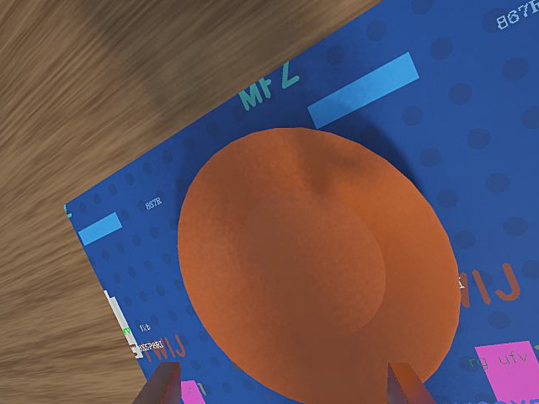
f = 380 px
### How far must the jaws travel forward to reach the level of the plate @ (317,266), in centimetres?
8 centimetres.

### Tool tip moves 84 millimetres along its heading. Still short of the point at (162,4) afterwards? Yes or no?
Yes.

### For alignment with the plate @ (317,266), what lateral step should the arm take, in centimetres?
Right: 2 centimetres.

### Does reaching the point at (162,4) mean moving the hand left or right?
Left.

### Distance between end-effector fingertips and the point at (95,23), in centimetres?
26 centimetres.

